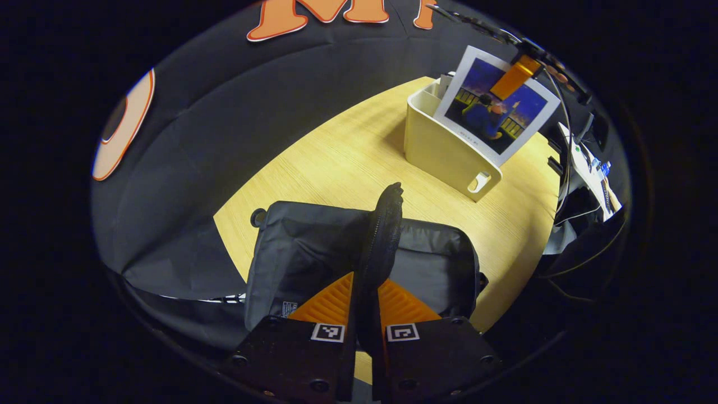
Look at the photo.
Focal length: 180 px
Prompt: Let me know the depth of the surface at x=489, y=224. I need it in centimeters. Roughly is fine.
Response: approx. 35 centimeters

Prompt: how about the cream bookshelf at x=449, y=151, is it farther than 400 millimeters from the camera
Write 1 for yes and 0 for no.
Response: 0

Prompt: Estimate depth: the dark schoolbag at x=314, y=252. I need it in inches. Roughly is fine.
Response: approx. 11 inches

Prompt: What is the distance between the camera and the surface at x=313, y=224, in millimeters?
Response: approx. 315 millimeters

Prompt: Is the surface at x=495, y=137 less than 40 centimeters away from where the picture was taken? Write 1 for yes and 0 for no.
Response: 1

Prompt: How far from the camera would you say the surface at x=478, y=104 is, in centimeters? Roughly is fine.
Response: approx. 20 centimeters

